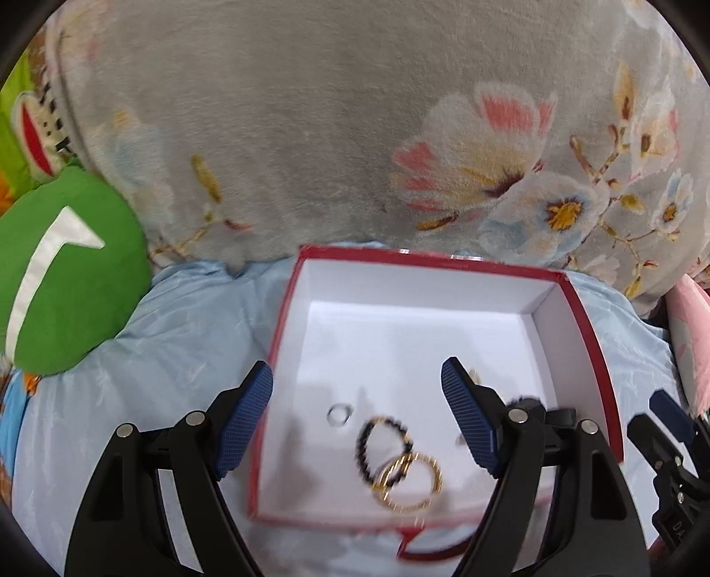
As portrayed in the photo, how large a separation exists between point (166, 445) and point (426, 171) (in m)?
0.309

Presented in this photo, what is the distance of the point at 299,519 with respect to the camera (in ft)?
0.570

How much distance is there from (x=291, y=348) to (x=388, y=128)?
23.1 cm

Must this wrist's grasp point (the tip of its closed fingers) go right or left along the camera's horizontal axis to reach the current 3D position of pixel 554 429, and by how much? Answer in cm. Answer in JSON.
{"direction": "right", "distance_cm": 6.6}

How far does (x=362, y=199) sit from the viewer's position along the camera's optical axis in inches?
12.32

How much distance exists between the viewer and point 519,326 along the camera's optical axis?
0.324m

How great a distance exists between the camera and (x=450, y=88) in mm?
191

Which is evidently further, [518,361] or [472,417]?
[518,361]

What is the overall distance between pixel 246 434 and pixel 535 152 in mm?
356

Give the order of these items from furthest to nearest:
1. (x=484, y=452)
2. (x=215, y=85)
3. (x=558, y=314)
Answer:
(x=558, y=314) → (x=215, y=85) → (x=484, y=452)

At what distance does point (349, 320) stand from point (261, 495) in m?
0.217

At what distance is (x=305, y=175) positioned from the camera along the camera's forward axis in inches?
11.08

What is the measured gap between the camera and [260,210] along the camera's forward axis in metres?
0.315

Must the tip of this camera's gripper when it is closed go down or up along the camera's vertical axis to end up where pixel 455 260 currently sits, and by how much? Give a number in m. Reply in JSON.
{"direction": "up", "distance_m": 0.064}

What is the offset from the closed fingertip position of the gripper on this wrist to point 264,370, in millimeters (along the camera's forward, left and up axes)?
(-28, 36, 2)

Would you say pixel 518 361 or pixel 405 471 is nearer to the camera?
pixel 405 471

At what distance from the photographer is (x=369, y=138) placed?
9.65 inches

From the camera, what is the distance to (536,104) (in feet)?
0.607

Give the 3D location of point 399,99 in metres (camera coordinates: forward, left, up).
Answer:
(0.207, -0.041, 0.175)

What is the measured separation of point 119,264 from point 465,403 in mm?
450

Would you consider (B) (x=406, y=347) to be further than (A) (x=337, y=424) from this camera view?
Yes

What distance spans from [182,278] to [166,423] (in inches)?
8.90

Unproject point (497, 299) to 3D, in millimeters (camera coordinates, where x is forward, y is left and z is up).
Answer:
(314, -181, -14)

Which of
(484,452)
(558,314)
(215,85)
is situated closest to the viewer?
(484,452)

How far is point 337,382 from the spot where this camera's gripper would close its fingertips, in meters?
0.153

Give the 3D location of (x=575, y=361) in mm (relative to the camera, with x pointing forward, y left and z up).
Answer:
(235, -259, -86)

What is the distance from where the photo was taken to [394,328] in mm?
317
